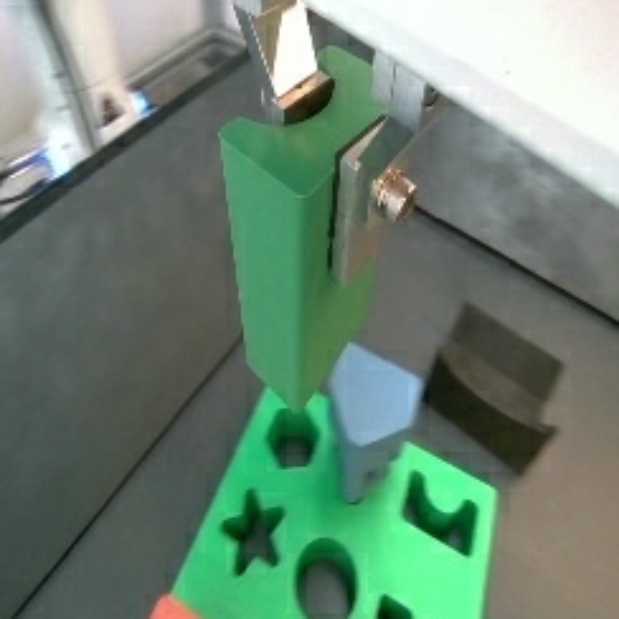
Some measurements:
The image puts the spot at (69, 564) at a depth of 14.6 in.
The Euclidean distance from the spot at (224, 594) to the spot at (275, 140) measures 11.5 in.
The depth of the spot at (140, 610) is 13.9 in.
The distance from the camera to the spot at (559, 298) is 21.4 in.
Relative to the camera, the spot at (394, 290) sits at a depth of 21.5 in.
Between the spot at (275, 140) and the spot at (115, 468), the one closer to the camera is the spot at (275, 140).
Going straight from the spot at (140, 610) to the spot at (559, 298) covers 22.4 in.
